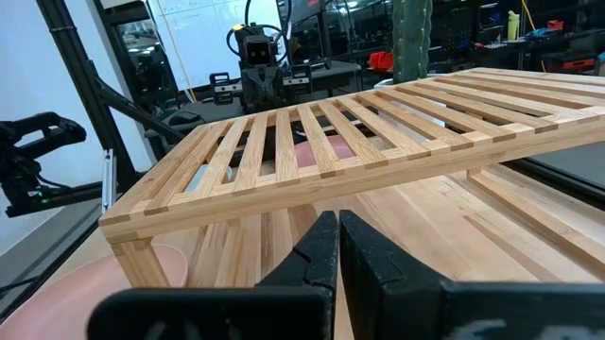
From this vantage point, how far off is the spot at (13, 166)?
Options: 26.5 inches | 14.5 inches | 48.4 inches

26.5 inches

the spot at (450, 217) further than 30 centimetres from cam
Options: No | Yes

Yes

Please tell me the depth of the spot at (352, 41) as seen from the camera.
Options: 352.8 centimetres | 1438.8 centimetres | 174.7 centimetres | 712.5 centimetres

352.8 centimetres

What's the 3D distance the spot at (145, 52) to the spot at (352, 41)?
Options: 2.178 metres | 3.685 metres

2.178 metres

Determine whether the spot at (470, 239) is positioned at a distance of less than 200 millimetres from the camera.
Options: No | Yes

No

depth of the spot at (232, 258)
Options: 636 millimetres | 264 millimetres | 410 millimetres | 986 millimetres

410 millimetres

